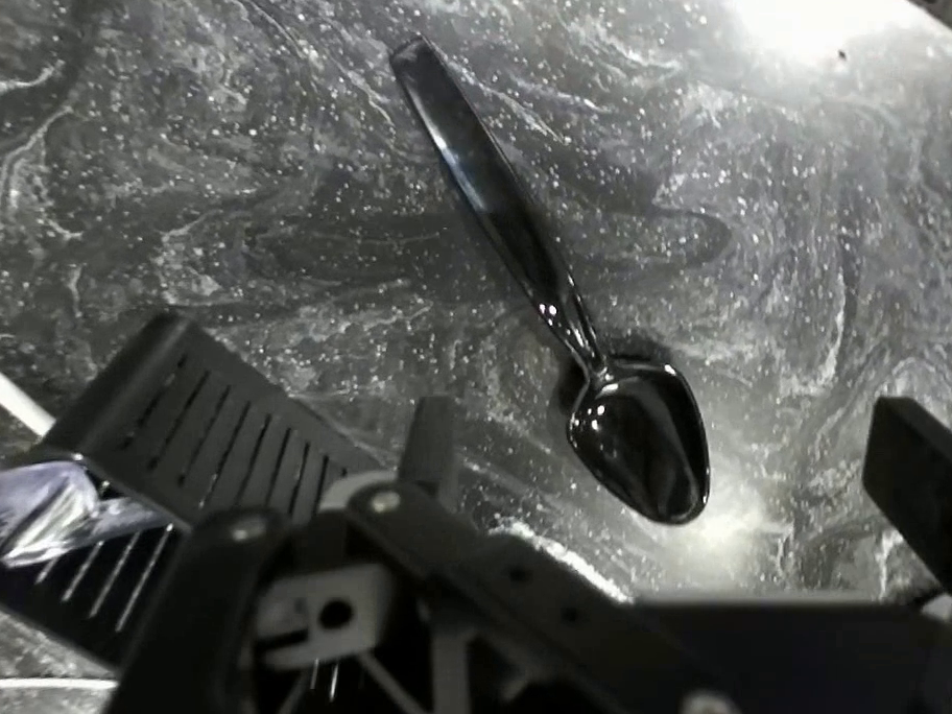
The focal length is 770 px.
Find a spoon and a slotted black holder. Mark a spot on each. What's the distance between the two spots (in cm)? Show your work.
Spoon: at (636, 423), depth ~ 33.1 cm
Slotted black holder: at (190, 435), depth ~ 26.1 cm
Offset across the image ~ 16.3 cm
Depth offset = 33.1 - 26.1 = 7.0 cm
Total distance = sqrt(offset across the image**2 + depth offset**2) = sqrt(16.3**2 + 7.0**2) = 17.7 cm
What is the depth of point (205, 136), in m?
0.287
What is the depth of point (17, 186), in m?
0.288
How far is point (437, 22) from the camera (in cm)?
27.8
